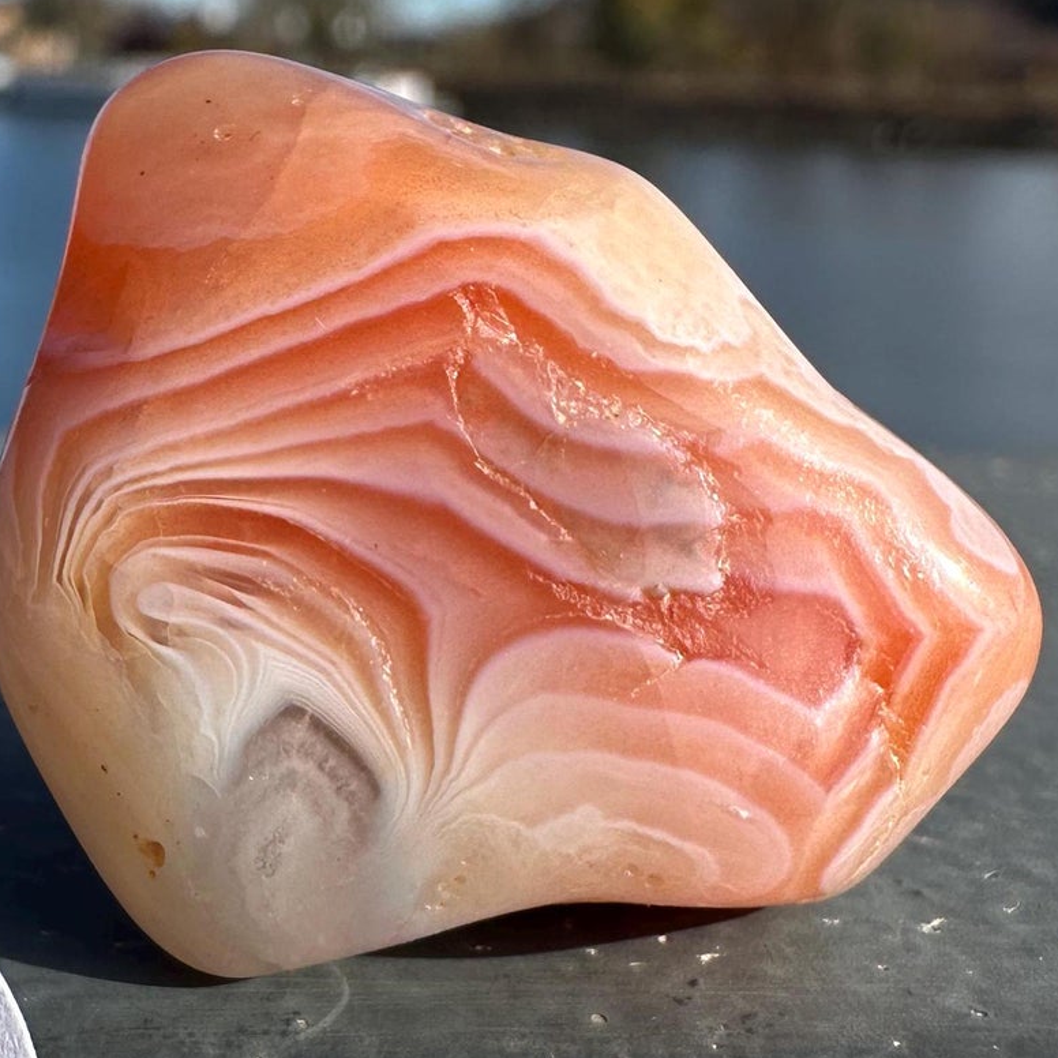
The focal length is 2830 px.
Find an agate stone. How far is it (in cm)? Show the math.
Position in the image: (453, 544)
Endpoints: (34, 363), (972, 757)
Size in the image = √((972 − 34)² + (757 − 363)²) = 1017 px
Physical size ≈ 3.8 cm
Depth = focal length × physical size ÷ size in the image = 2830 × 3.8 ÷ 1017 = 10.6 cm
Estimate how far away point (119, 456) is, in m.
0.106
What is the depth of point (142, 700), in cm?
10.5
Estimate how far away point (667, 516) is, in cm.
10.6
